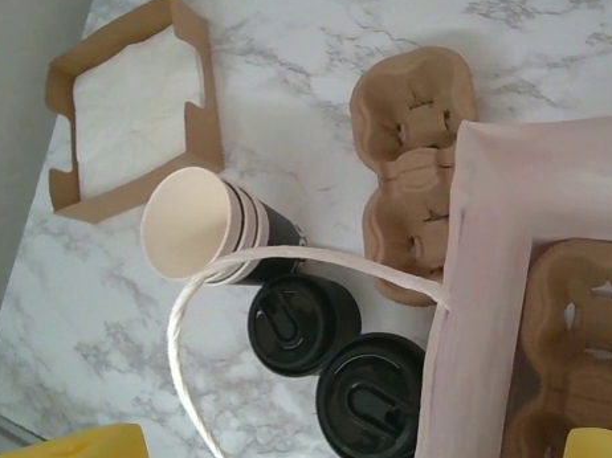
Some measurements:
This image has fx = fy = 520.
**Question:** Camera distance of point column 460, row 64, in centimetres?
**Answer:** 41.7 centimetres

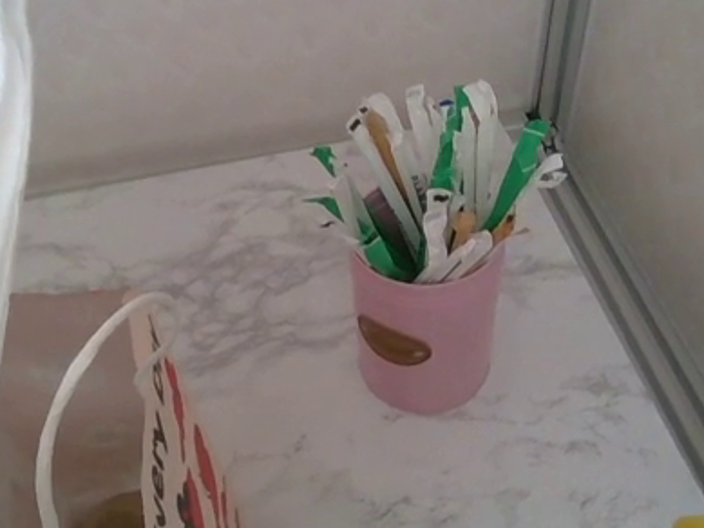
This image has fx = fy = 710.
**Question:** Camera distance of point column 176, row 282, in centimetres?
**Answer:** 66.2 centimetres

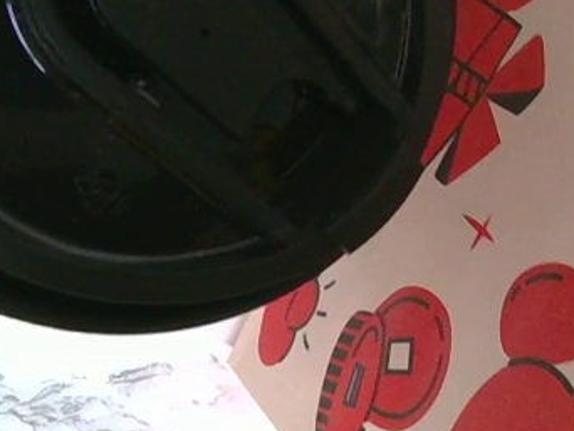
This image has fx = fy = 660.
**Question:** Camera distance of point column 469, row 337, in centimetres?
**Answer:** 13.0 centimetres

